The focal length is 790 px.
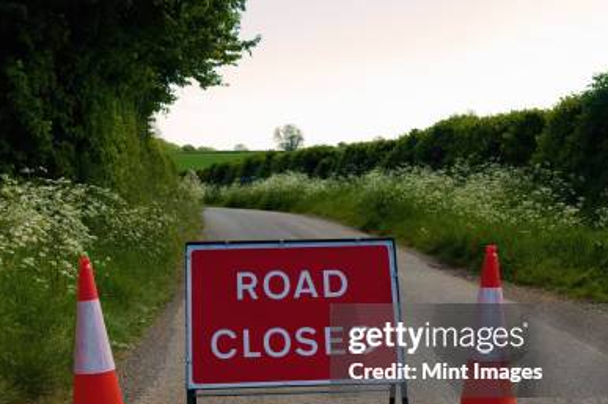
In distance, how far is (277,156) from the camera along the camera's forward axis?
206 feet

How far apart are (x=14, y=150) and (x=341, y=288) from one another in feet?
29.2

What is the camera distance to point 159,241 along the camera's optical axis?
1472 centimetres

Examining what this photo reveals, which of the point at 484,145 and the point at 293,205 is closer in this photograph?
the point at 484,145

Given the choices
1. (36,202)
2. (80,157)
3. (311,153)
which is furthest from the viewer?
(311,153)

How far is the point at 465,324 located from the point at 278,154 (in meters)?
54.6

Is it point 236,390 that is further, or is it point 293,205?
point 293,205

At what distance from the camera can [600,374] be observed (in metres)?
6.67

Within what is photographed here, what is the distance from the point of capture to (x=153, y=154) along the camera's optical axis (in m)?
26.2

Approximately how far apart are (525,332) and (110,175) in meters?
9.97

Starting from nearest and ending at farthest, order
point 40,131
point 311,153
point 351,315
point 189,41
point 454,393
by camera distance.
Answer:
point 351,315 < point 454,393 < point 40,131 < point 189,41 < point 311,153

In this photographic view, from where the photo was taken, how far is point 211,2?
17.9 m

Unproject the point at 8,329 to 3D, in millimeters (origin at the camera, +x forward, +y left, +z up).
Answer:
(6114, 2368, -1018)

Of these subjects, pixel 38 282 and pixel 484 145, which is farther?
pixel 484 145

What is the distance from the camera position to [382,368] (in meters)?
5.10

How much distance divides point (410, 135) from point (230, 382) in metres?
32.2

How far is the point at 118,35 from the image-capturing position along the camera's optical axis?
1478 cm

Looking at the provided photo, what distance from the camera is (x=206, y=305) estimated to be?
507 cm

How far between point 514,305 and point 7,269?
619cm

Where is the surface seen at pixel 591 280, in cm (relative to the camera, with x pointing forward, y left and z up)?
(1127, -400, -111)

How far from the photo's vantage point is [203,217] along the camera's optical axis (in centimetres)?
3053

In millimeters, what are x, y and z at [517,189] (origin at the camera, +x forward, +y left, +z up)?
(20555, -5416, 304)

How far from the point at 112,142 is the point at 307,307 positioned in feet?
40.9
